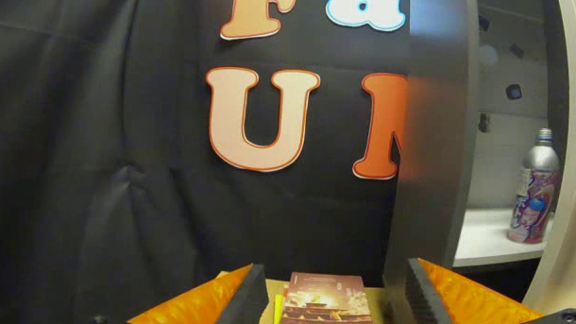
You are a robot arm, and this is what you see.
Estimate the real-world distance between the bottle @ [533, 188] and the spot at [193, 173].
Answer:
~856 mm.
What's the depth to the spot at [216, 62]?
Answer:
~839 mm.
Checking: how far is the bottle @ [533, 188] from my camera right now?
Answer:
~343 mm.
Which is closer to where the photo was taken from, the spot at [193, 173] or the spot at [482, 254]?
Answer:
The spot at [482, 254].
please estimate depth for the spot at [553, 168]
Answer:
~325 mm.
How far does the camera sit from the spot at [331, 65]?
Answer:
~782 mm.
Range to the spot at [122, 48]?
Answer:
~797 mm.
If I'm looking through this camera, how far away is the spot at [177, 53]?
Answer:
~852 mm.
